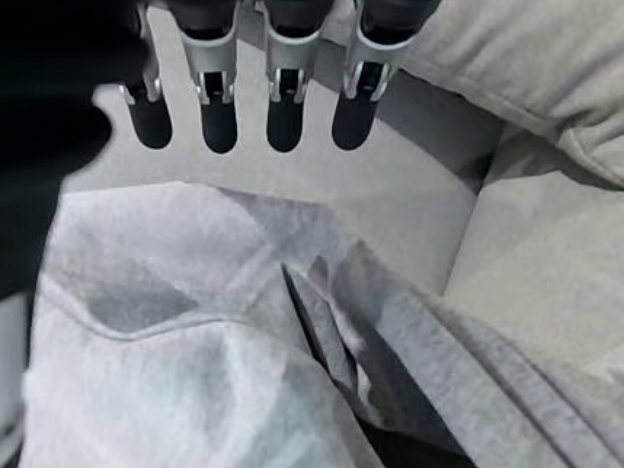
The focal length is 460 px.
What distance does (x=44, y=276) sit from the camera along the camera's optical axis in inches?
6.13

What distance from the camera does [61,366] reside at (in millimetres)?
151

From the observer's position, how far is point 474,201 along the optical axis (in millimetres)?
446

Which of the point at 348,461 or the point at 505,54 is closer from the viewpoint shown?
the point at 348,461

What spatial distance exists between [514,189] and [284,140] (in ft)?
0.968

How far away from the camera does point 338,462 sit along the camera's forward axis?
120mm

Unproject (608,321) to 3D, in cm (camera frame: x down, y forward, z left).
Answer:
(5.1, 29.6, -17.0)

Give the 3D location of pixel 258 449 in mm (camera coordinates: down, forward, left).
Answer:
(61, 130, 15)

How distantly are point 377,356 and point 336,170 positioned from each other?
253 mm

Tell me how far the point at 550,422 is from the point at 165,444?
112 millimetres

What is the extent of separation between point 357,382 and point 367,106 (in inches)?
3.83

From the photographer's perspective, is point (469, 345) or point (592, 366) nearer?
point (469, 345)

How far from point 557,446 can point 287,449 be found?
7.3 centimetres

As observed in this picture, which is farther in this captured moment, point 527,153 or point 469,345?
point 527,153

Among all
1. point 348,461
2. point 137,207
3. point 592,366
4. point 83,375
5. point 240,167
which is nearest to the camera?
point 348,461

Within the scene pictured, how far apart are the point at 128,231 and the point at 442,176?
1.066 ft

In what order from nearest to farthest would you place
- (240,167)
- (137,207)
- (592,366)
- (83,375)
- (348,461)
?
(348,461) → (83,375) → (137,207) → (592,366) → (240,167)

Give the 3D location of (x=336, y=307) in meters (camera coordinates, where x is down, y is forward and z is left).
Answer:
(0.026, 0.168, -0.008)

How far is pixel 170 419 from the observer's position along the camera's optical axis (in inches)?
5.57

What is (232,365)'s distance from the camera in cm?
13.7

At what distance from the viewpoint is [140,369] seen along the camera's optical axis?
144 mm

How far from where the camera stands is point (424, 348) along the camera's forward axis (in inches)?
5.88

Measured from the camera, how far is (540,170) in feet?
1.295
